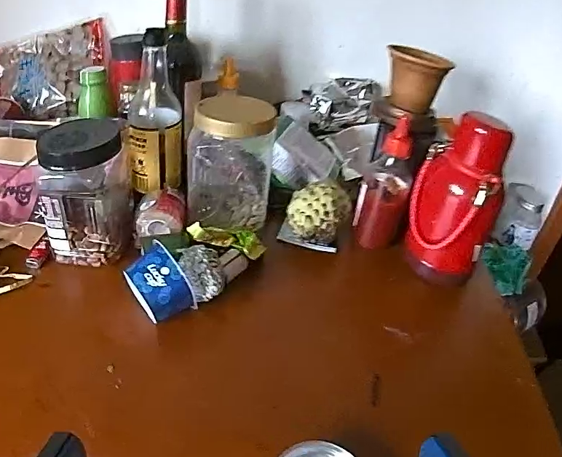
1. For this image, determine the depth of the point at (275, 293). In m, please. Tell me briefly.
0.464 m.
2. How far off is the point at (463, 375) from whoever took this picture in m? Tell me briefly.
Maybe 0.401 m.
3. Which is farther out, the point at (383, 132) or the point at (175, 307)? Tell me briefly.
It's the point at (383, 132).
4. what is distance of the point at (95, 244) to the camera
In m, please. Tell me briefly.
It's about 0.447 m away.
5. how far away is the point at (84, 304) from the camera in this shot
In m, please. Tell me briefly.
I'd say 0.418 m.
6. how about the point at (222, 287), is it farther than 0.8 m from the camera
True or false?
False.
